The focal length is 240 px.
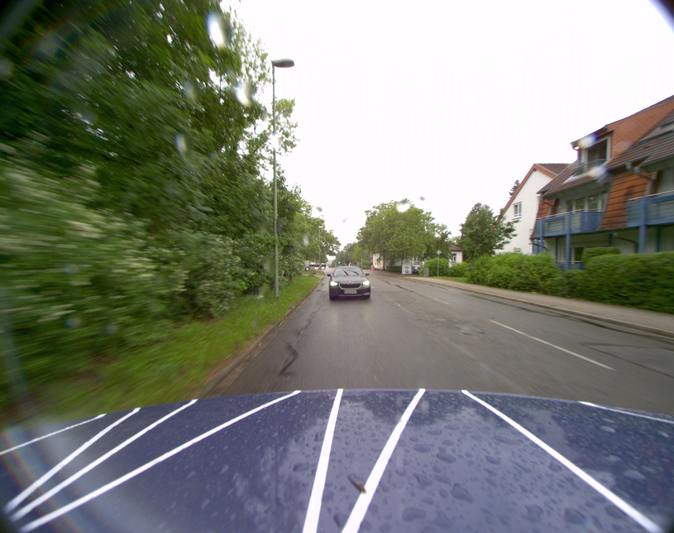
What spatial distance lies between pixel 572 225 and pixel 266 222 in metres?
15.8

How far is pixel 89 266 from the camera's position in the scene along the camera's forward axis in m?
2.63

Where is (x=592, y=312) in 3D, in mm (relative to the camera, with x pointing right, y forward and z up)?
(8717, 8115, -1563)

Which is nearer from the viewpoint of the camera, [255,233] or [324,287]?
[255,233]

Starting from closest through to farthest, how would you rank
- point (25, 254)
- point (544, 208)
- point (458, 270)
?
point (25, 254)
point (544, 208)
point (458, 270)

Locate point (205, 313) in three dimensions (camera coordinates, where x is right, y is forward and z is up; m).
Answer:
(-2.89, 5.40, -1.04)

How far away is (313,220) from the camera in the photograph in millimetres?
47603

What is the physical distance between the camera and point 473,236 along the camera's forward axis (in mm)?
19647

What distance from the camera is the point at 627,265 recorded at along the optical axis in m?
8.07

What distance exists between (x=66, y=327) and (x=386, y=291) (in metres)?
13.6

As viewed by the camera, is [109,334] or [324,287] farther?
[324,287]

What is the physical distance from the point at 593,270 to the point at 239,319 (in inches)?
506

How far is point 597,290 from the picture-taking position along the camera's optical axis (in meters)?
8.94

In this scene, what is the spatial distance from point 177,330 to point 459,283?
20497mm

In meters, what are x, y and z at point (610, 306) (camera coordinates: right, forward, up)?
(9.89, 8.59, -1.45)

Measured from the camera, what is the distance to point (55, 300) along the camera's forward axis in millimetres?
2109

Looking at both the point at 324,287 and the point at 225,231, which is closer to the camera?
the point at 225,231

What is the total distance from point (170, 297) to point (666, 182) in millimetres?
18576

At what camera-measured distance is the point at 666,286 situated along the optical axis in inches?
278

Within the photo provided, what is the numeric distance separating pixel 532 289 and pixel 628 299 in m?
4.35

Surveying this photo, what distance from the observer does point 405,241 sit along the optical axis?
122ft

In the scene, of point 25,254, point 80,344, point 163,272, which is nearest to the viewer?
point 25,254

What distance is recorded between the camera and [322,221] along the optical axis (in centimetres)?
4773
